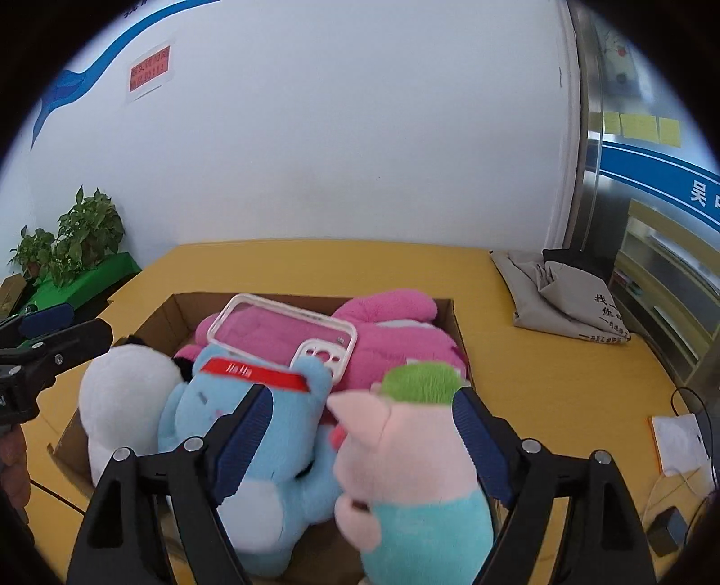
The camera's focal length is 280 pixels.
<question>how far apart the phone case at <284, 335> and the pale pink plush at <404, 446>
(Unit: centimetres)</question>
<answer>17 cm</answer>
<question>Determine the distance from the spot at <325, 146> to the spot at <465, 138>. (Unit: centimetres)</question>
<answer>39 cm</answer>
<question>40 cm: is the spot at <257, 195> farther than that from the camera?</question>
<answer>Yep</answer>
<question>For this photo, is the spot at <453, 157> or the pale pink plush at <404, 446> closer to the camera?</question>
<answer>The pale pink plush at <404, 446></answer>
